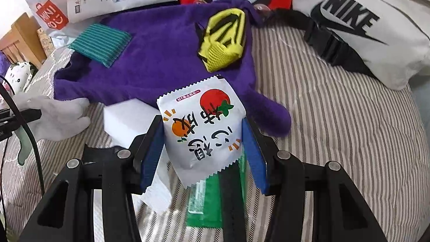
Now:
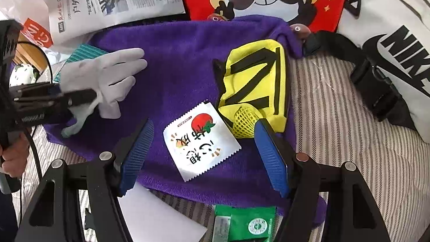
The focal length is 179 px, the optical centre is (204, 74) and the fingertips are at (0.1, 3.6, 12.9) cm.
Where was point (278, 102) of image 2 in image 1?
[237, 38]
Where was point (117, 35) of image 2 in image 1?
[124, 18]
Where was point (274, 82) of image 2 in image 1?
[235, 29]
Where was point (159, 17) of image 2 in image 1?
[157, 4]
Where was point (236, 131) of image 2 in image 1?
[210, 63]
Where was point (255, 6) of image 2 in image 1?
out of view
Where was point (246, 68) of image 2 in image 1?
[219, 28]
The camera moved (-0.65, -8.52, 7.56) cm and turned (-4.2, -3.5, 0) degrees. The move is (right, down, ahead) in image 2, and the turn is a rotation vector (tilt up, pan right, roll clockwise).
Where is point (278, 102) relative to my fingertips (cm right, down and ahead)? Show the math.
In image 1: (237, 38)
Lens distortion: small
Without the rotation = (237, 38) rotated by (4.2, 3.5, 0) degrees = (249, 24)
Shift in y = 24 − 102 = -78 px
Pixels from centre = 24 − 74 = -50 px
Depth = (focal length × move down − pixels from centre × move ahead) ÷ shift = (179 × (-8.52) − (-50) × 7.56) ÷ (-78) = (-1525.08 − (-378)) ÷ (-78) = -1147.08 ÷ (-78) = 14.7 cm
Right of the camera ≈ 6.5 cm
Down from the camera ≈ 2.5 cm
Offset = (right, down, depth) − fingertips = (6.5, 2.5, 14.7) − (0.1, 3.6, 12.9) = (6.4, -1.1, 1.8) cm
Between the fingers? no
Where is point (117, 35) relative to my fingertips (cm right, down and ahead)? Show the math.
In image 1: (124, 18)
Lens distortion: too large to triangulate
Depth by eye ≈ 28.6 cm
Right of the camera ≈ -15.3 cm
Down from the camera ≈ -6.8 cm
Offset = (right, down, depth) − fingertips = (-15.3, -6.8, 28.6) − (0.1, 3.6, 12.9) = (-15.4, -10.4, 15.7) cm
Between the fingers? no
